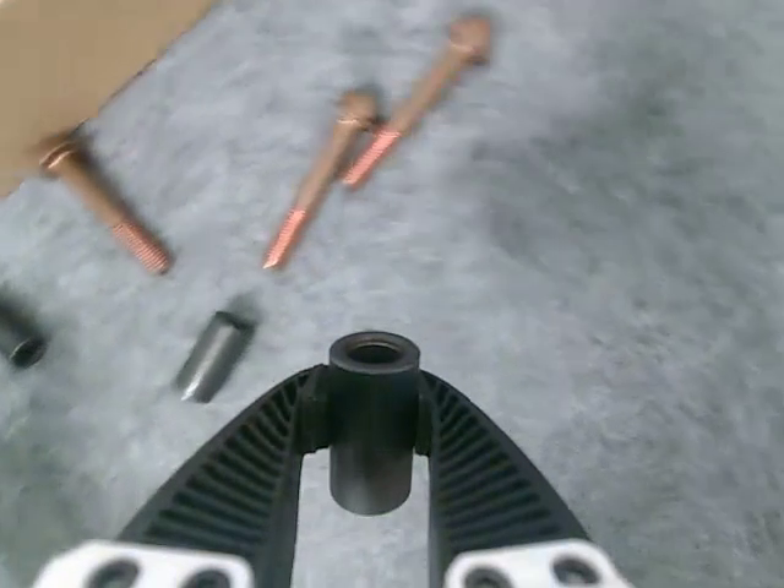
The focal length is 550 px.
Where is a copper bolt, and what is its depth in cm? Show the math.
Pixel: (358, 104)
Endpoints: (281, 266), (365, 93)
Size in pixels = √((365 - 281)² + (266 - 93)²) = 192 px
True size ≈ 7.5 cm
Distance from the camera = focal length × true size / size in pixels = 550 × 7.5 / 192 = 21.5 cm
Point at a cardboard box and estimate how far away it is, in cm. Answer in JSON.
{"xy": [69, 52], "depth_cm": 20.7}
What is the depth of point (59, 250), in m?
0.249
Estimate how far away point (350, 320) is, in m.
0.223
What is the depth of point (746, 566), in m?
0.196
